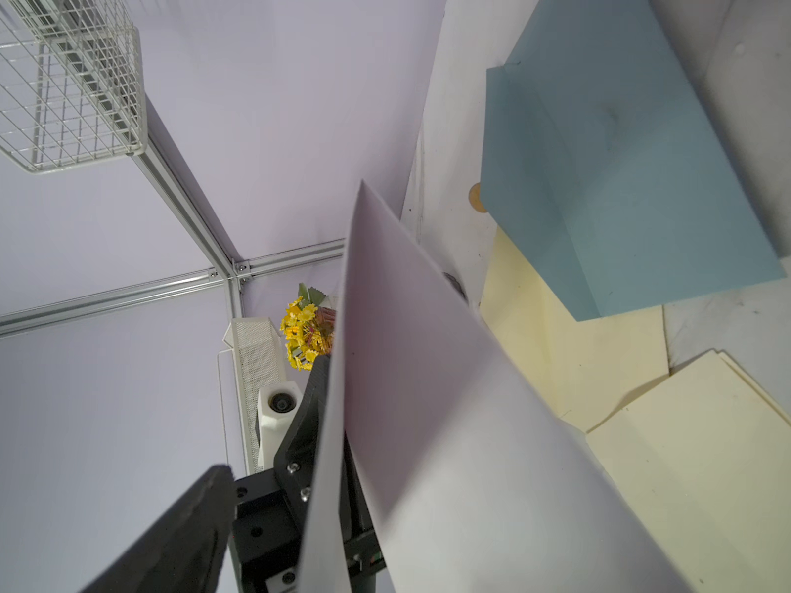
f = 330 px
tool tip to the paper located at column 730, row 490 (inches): 9.6
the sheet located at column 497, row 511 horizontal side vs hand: right
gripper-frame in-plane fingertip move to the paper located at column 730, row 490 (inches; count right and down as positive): 8.5, 3.8
